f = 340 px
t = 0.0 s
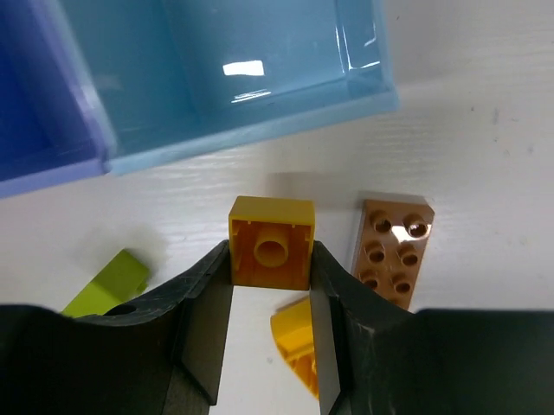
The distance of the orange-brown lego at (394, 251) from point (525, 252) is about 6.9 centimetres.
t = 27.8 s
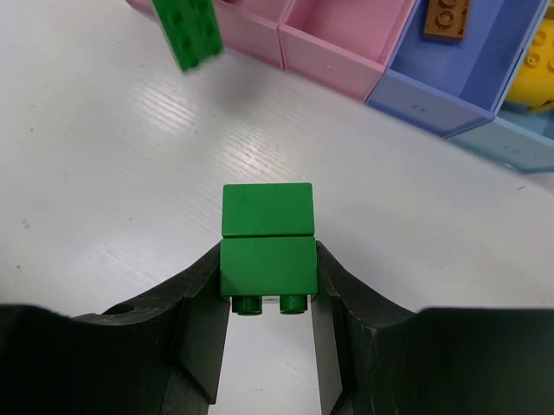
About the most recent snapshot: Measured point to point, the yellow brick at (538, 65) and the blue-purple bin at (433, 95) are 9.6 centimetres apart.
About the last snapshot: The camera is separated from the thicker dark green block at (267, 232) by 11.2 centimetres.
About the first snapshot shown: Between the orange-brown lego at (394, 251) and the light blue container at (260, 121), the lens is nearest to the light blue container.
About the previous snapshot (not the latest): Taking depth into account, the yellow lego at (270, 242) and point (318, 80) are 7.1 centimetres apart.
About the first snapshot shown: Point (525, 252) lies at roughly 16.9 centimetres from the camera.
